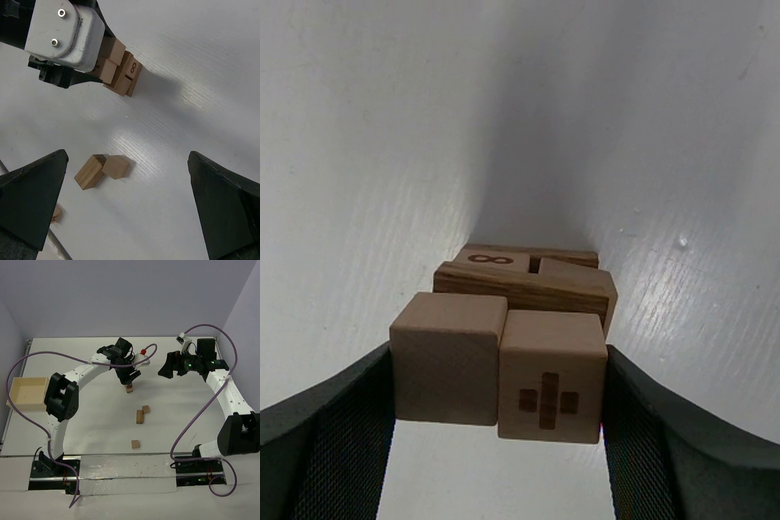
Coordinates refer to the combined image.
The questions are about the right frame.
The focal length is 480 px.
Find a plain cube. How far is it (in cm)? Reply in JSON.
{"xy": [447, 356], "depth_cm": 13.2}
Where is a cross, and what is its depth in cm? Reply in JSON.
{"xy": [552, 379], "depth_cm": 13.2}
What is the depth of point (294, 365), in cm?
24.7
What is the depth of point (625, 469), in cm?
11.0
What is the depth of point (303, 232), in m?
0.223
